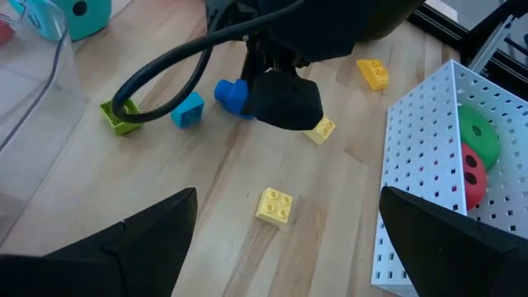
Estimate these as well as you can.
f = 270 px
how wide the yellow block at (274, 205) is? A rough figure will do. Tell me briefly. Close to 0.04 m.
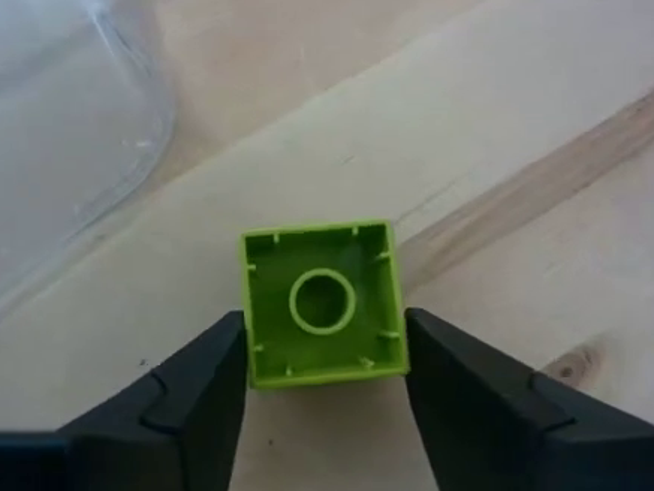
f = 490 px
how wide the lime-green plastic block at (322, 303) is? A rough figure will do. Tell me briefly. Close to 0.03 m.
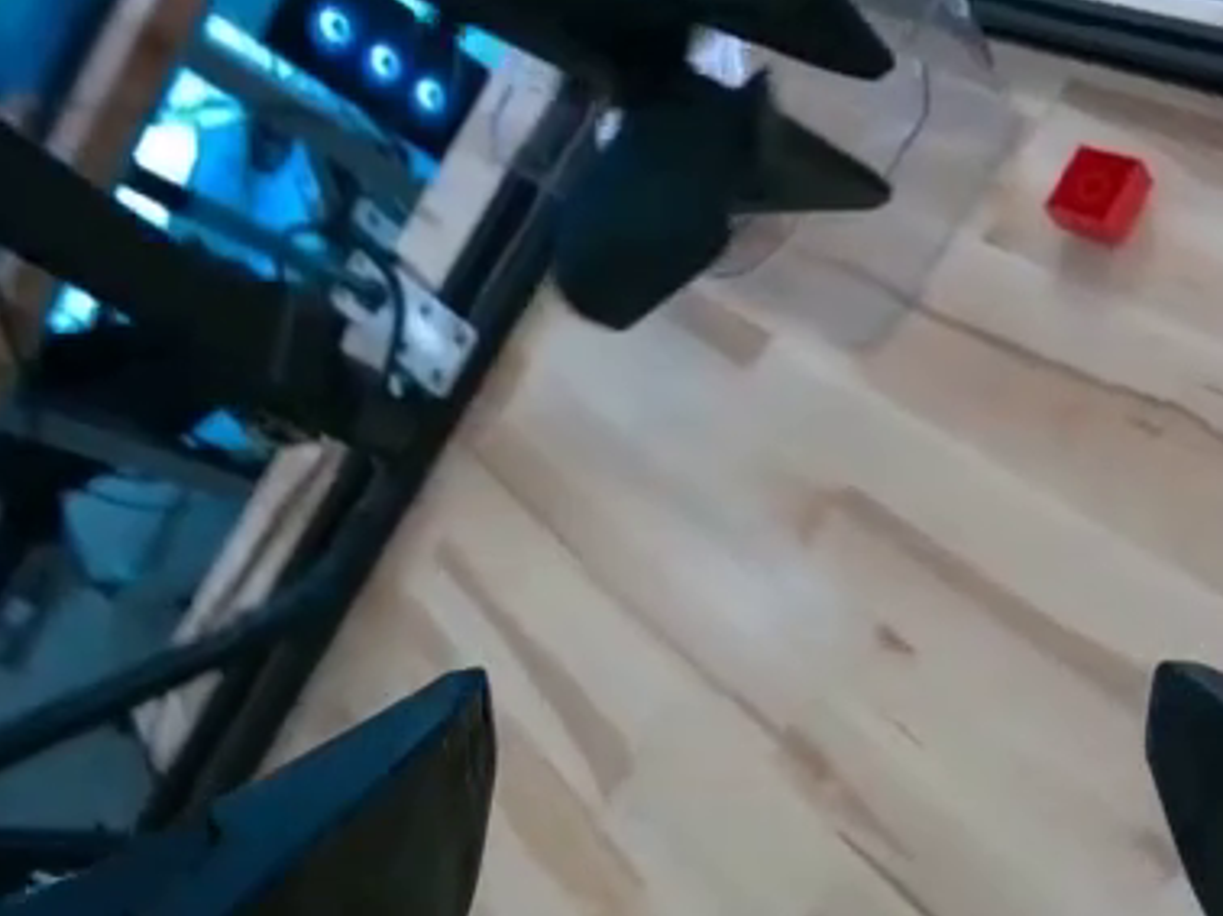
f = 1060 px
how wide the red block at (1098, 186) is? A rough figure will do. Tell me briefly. Close to 0.04 m.
